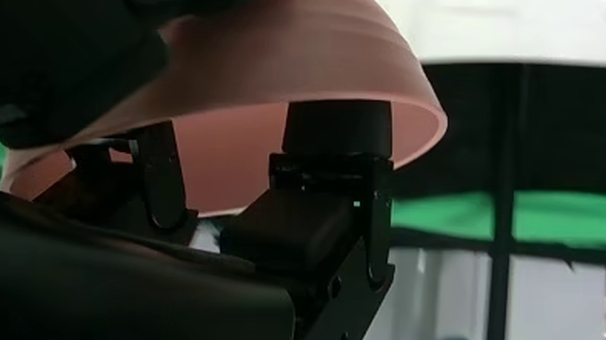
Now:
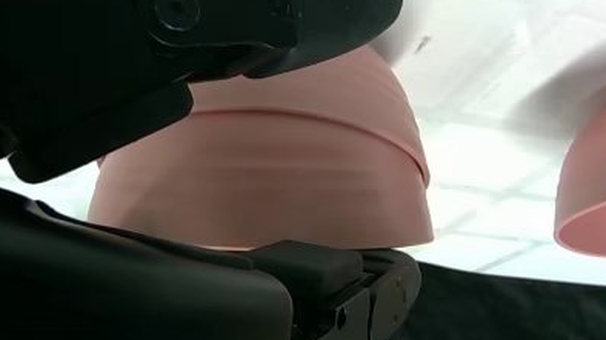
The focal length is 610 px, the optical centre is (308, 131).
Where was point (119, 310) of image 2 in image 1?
on the gripper
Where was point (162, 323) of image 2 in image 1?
on the gripper
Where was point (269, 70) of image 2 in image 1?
on the gripper
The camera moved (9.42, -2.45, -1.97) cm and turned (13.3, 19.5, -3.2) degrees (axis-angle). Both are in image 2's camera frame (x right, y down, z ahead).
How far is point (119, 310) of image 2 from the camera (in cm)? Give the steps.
Match in image 1: it moves with the camera, so can't triangulate
Estimated depth ~ 6.5 cm
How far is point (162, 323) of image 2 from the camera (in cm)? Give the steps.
Match in image 1: it moves with the camera, so can't triangulate
Estimated depth ~ 6.9 cm
